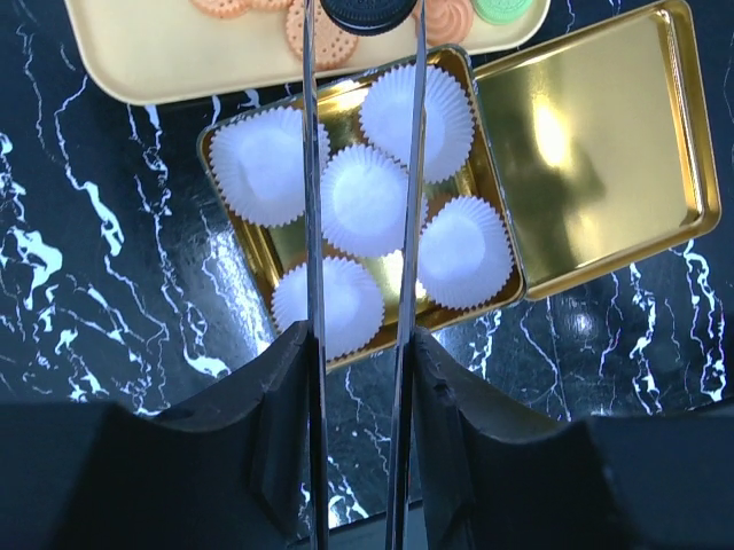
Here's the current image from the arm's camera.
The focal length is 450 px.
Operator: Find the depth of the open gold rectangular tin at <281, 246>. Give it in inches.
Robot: About 12.2 in.
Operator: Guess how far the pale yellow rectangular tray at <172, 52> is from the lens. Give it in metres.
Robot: About 0.290 m.
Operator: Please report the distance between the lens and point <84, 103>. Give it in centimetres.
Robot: About 29.4 cm.
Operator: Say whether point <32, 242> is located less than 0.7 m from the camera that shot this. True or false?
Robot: True.
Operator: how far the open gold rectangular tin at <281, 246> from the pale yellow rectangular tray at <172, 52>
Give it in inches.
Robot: About 5.7 in.
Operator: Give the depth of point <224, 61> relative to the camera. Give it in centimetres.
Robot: About 29.4 cm.
